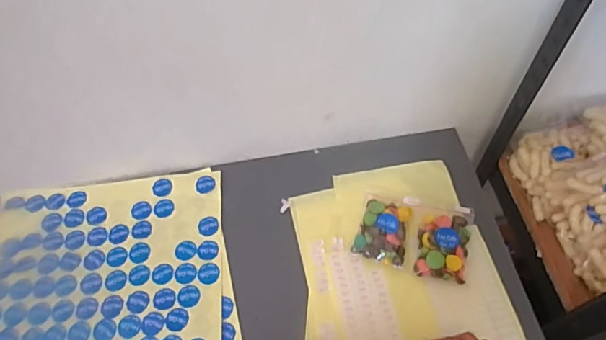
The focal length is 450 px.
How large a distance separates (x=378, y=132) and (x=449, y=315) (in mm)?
264

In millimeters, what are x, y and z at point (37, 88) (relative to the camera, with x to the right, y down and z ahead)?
(-278, -86, 473)

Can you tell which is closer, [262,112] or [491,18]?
[491,18]

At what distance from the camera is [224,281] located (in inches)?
22.54

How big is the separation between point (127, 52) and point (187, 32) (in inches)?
2.66

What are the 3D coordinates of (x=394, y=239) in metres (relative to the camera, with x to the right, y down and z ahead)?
(0.115, 0.087, 0.562)

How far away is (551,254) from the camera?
595 mm

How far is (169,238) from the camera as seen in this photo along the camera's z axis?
60.6 cm

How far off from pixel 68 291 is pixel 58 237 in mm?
79

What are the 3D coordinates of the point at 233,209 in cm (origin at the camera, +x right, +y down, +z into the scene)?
(-9.7, 5.5, 62.8)

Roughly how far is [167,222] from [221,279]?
4.56 inches

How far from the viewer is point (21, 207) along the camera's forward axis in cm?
62.8

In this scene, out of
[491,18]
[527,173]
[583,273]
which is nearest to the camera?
[491,18]

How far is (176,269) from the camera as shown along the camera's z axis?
0.58m

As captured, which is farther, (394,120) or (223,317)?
(394,120)

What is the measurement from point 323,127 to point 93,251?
0.35 m

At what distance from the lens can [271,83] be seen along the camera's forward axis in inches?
21.68

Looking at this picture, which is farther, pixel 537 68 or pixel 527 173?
pixel 527 173

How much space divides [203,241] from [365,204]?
0.22 m

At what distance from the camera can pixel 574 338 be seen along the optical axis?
0.56 meters

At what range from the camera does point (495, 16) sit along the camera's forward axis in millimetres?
510

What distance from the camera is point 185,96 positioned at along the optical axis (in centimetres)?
54.0

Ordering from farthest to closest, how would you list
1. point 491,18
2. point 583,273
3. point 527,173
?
point 527,173, point 583,273, point 491,18
